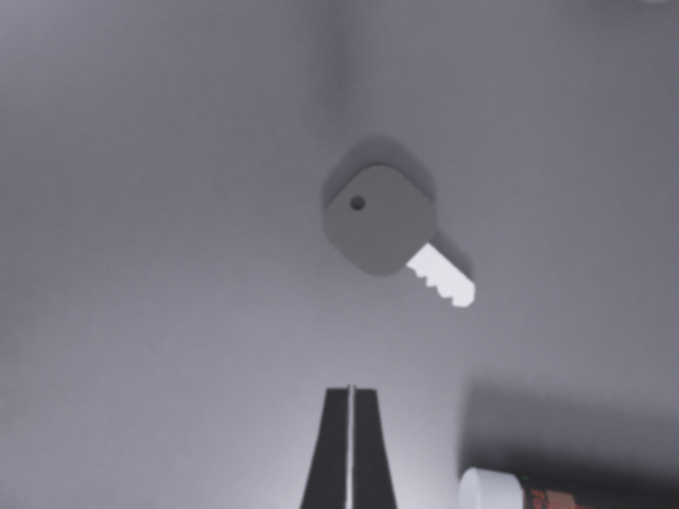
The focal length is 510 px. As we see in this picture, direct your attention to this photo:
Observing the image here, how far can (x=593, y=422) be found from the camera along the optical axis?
6.08 inches

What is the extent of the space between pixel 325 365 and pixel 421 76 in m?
0.085

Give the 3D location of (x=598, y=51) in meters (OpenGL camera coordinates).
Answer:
(0.063, 0.049, -0.123)

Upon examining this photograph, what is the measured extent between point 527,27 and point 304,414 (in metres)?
0.123

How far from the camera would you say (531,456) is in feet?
0.521

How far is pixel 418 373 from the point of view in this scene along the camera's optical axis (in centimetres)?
15.1

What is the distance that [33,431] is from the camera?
16.1 centimetres

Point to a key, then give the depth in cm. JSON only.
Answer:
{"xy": [391, 231], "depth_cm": 13.4}

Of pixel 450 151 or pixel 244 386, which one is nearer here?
pixel 450 151

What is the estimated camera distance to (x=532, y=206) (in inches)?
5.30

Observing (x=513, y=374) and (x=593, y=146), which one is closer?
(x=593, y=146)

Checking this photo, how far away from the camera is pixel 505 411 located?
154 millimetres

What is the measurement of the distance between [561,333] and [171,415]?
12.0 cm

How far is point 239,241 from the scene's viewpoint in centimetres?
14.0

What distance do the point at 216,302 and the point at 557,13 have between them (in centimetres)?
11.5

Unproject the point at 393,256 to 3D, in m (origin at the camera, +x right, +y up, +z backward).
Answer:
(0.014, -0.001, -0.136)

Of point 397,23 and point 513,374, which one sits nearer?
point 397,23

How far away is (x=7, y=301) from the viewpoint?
0.148m
